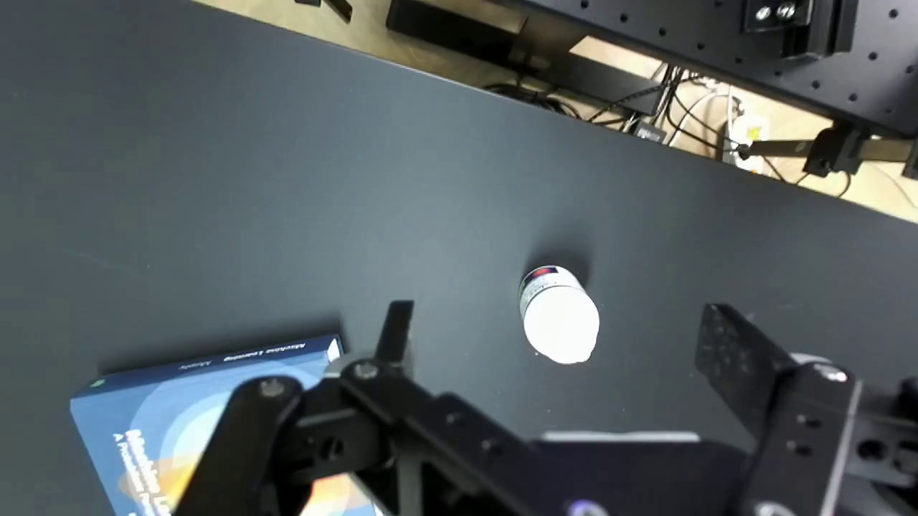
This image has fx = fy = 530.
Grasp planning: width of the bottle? 5.4 centimeters
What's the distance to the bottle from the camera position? 37.4 centimeters
